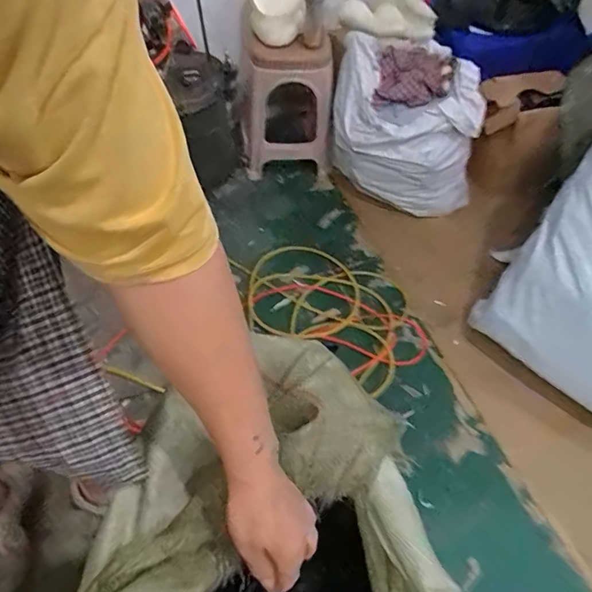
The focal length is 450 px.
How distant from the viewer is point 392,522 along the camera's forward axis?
524 millimetres

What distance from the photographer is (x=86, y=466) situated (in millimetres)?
492

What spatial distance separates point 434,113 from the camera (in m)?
1.44

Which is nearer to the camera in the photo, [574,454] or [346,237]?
[574,454]

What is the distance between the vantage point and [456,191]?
1542mm

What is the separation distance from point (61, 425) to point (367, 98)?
1.33 metres

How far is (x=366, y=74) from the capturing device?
144.9 centimetres

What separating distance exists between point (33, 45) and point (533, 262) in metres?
1.26

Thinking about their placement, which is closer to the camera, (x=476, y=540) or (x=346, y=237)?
(x=476, y=540)

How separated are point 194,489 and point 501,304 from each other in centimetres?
105.5

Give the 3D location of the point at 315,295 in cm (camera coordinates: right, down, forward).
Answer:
(6.3, -0.1, 144.7)

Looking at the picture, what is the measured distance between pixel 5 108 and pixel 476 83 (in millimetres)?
1514

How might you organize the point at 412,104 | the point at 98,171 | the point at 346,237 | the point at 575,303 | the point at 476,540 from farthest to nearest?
the point at 346,237 → the point at 412,104 → the point at 575,303 → the point at 476,540 → the point at 98,171

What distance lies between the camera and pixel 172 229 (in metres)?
0.26

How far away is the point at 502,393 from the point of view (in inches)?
50.77

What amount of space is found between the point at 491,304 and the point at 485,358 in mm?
160

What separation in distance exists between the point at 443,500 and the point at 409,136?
3.515 feet

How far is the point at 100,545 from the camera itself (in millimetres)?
548

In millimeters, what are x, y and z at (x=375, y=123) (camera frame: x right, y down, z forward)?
(254, -552, 1446)

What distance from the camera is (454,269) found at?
1.75 metres

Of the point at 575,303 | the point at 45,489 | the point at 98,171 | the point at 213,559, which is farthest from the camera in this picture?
the point at 575,303

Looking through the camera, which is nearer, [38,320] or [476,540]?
[38,320]

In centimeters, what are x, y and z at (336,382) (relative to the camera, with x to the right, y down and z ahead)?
(5.1, 11.0, 57.3)
